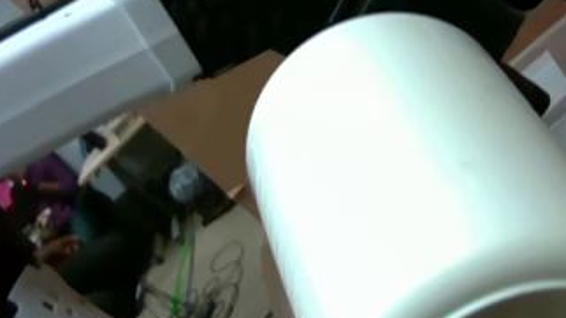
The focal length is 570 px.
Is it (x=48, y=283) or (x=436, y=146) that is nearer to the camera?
(x=436, y=146)

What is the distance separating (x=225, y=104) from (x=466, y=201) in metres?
0.883

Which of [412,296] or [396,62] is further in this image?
[396,62]

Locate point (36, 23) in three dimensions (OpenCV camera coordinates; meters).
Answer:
(-0.112, -0.062, 0.286)

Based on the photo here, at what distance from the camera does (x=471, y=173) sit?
9.1 centimetres

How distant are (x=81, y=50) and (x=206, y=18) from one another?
5.9 centimetres

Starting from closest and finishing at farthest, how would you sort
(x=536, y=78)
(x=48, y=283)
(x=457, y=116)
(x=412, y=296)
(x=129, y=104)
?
(x=412, y=296) → (x=457, y=116) → (x=129, y=104) → (x=48, y=283) → (x=536, y=78)

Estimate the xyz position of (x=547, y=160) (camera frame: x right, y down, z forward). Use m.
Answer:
(0.047, 0.000, 0.095)

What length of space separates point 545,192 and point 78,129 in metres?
0.252

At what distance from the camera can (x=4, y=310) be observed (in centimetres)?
34.7

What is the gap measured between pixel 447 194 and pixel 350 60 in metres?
0.043

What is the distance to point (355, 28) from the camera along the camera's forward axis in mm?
128

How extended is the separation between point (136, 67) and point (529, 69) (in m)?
0.493

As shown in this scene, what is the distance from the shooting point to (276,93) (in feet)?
0.425

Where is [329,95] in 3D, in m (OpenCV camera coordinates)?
(0.010, -0.013, 0.117)

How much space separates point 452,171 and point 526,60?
1.946 ft

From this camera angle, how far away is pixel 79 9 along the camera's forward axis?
0.271 m

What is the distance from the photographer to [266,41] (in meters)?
0.270

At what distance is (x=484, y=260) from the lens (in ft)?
0.261

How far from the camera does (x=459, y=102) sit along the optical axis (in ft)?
0.344

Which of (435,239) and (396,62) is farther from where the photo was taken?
(396,62)

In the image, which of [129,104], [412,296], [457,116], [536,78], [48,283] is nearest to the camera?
[412,296]

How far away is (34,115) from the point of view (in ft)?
0.954
